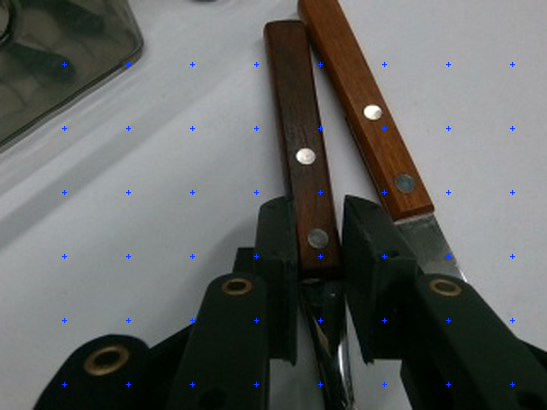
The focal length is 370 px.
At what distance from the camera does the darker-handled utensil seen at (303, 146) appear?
That's 0.100 metres.
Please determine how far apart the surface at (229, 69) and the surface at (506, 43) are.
The distance is about 0.110 metres.
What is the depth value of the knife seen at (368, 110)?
The knife seen at (368, 110) sits about 0.120 metres away.
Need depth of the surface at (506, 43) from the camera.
Roughly 0.143 metres from the viewpoint.
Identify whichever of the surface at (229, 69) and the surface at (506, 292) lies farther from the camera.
It would be the surface at (229, 69).
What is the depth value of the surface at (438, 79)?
Around 0.136 metres.
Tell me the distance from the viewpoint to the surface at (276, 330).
The surface at (276, 330) sits about 0.074 metres away.
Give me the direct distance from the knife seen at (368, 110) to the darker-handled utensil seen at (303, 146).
Best guess: 0.034 metres.
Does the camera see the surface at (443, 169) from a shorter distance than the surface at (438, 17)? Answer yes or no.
yes
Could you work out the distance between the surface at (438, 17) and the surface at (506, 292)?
That's roughly 0.112 metres.
